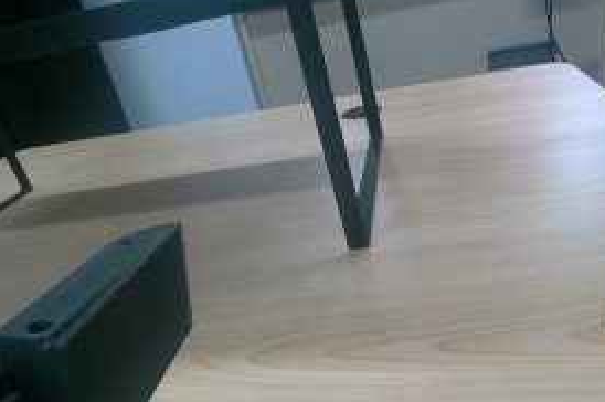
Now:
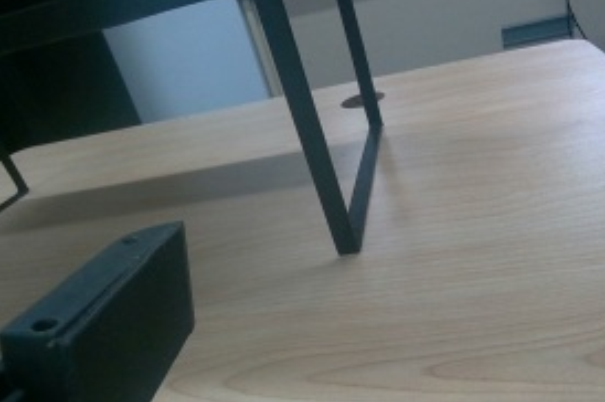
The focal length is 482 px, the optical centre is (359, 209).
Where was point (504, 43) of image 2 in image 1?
[489, 65]
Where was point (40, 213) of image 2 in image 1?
[47, 209]
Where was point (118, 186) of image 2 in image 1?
[124, 186]
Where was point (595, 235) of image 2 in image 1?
[583, 233]
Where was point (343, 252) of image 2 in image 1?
[353, 247]
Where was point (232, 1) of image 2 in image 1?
[226, 14]
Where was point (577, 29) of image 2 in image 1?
[559, 55]
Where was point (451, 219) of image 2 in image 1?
[452, 219]
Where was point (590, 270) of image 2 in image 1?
[579, 263]
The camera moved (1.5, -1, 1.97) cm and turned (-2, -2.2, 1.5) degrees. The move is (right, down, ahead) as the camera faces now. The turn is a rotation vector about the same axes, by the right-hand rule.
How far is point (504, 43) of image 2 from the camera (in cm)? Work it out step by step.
In image 1: (489, 65)
Lens distortion: small
Without the rotation = (489, 65) rotated by (2, 2.2, -1.5) degrees = (507, 41)
Parallax in x = 507 - 504 = 3 px, too small to triangulate
Depth by eye ≈ 152.3 cm
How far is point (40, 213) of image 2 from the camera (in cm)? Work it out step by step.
In image 1: (47, 209)
Lens distortion: small
Without the rotation = (47, 209) rotated by (2, 2.2, -1.5) degrees = (72, 200)
Parallax in x = 72 - 40 = 32 px
Pixels from centre = 72 - 359 = -287 px
Depth = (focal length * move right - pixels from centre * move ahead) / parallax = (482 * 1.5 - (-287) * 1.97) / 32 = (723 - (-565.39)) / 32 = 1288.39 / 32 = 40.3 cm
